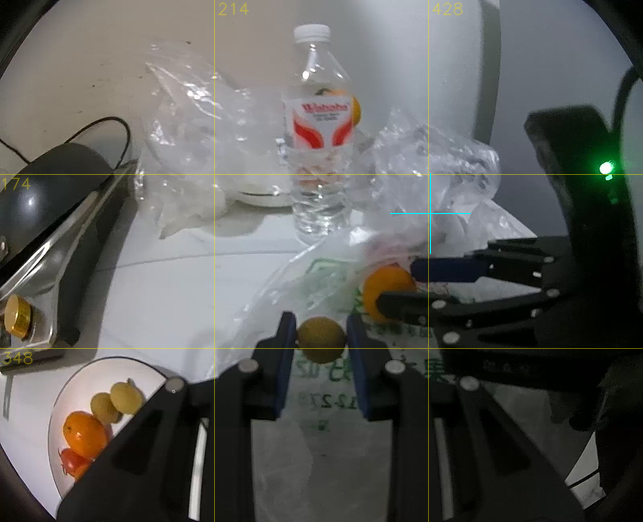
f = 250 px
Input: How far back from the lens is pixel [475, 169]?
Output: 0.181 m
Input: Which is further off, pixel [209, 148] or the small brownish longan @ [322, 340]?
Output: pixel [209, 148]
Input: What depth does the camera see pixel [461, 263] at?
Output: 0.149 m
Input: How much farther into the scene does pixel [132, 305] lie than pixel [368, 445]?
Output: 0.082 m
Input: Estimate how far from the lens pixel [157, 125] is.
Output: 0.197 m
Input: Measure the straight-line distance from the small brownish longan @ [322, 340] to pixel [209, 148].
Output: 0.191 m
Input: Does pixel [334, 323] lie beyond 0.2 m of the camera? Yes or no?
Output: no
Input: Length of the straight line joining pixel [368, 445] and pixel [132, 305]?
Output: 0.254 m
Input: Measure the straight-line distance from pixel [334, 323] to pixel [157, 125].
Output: 0.269 m
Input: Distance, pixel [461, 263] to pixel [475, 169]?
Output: 0.101 m
